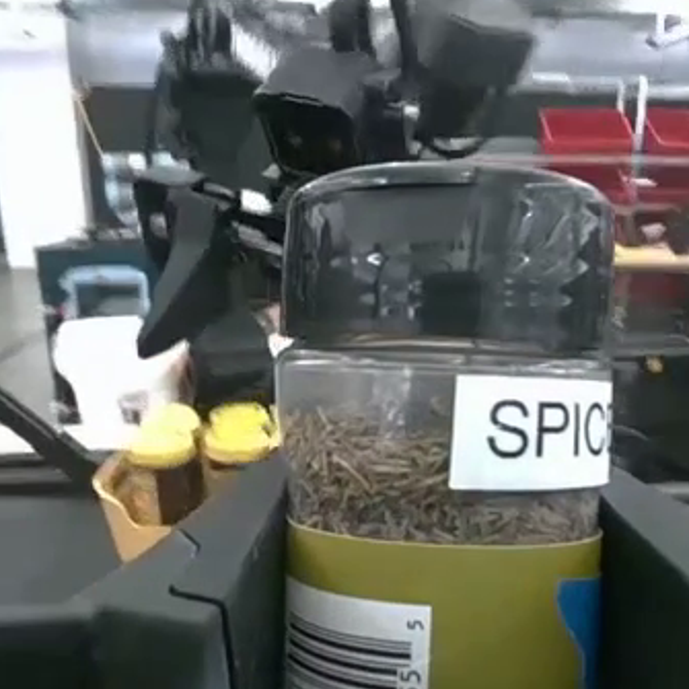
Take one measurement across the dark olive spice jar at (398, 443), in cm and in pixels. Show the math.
True span: about 4.1 cm
Endpoints: (281, 442), (608, 446)
Span in pixels = sqrt((608 - 281)^2 + (446 - 442)^2) = 327 px
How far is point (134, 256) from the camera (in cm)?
270.4
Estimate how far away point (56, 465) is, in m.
0.656
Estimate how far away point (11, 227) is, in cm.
442.5
